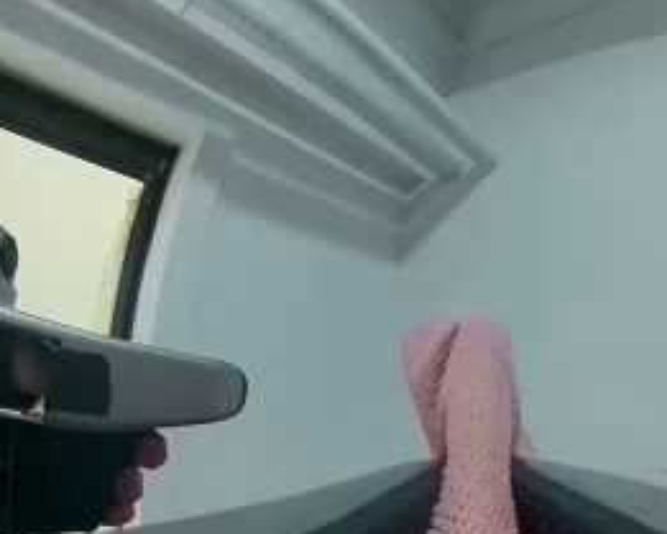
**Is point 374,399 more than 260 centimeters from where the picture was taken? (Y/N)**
N

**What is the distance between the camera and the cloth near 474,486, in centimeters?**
8.4 centimeters

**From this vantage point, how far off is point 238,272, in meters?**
1.473 meters

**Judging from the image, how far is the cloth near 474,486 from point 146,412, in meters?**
0.120 meters

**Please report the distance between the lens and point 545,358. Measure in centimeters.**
127.9 centimeters

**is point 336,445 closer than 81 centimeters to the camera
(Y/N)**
N

